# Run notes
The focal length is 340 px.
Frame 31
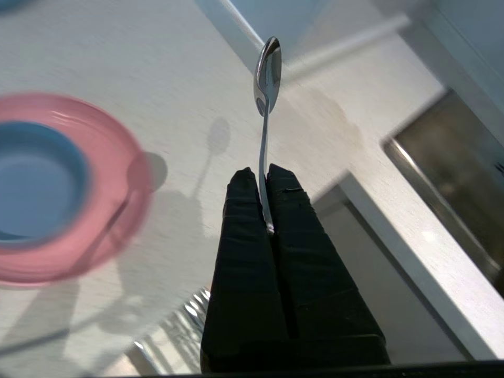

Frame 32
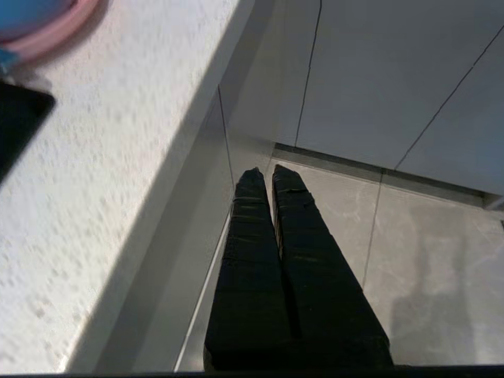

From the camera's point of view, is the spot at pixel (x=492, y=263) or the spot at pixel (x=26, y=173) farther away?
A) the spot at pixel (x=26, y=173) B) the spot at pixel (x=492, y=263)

B) the spot at pixel (x=492, y=263)

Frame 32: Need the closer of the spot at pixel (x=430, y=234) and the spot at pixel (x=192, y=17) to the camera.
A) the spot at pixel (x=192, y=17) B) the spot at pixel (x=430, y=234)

A) the spot at pixel (x=192, y=17)

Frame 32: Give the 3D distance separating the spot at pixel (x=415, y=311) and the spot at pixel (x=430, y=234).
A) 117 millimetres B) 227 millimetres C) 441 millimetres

B) 227 millimetres

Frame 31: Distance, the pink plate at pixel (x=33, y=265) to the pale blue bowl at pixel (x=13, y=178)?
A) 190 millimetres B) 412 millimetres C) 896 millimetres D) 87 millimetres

D) 87 millimetres

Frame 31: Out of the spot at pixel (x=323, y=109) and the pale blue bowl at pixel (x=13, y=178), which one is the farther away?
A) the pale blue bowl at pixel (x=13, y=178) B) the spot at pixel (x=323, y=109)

B) the spot at pixel (x=323, y=109)

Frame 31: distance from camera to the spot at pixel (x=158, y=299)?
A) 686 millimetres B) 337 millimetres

B) 337 millimetres

